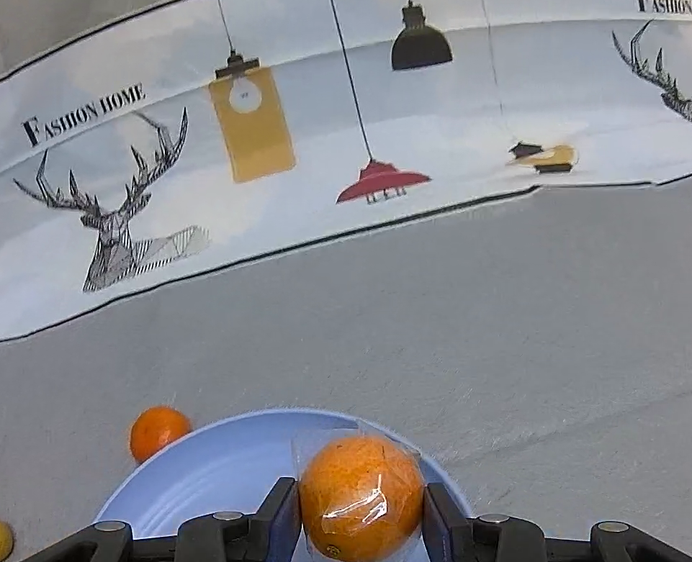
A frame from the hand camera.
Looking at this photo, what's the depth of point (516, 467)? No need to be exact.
242 mm
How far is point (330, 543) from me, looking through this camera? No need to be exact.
113 mm
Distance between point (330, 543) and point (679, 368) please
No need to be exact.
247 mm
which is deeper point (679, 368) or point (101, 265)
point (101, 265)
